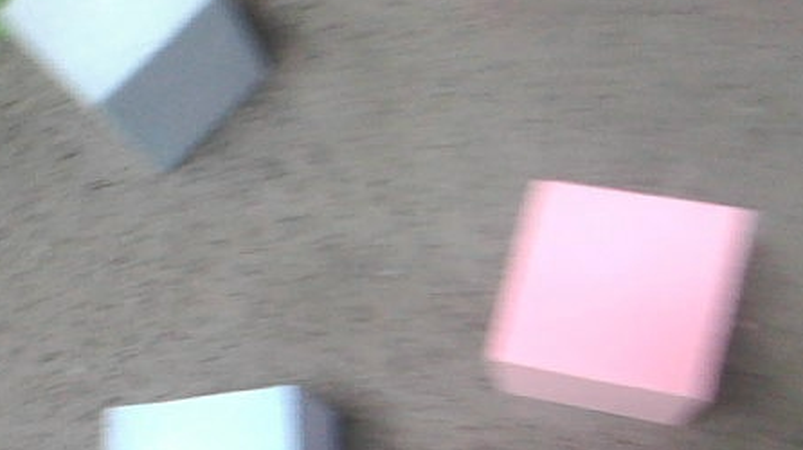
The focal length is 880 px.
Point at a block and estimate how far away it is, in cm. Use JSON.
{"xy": [614, 312], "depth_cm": 26.6}
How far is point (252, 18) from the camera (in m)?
0.377
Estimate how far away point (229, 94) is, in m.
0.361
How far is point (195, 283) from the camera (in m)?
0.354
